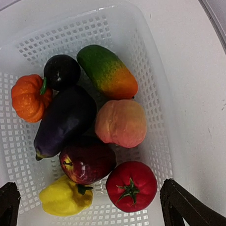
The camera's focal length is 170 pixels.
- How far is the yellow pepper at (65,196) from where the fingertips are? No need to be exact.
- around 17 cm
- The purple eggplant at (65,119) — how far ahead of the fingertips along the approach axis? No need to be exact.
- around 15 cm
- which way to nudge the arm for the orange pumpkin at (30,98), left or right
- left
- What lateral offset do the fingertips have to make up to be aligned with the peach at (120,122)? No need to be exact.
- right by 4 cm
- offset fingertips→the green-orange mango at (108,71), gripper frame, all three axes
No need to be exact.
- right by 3 cm / up by 2 cm / forward by 19 cm
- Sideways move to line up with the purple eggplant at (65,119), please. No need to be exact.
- left by 3 cm
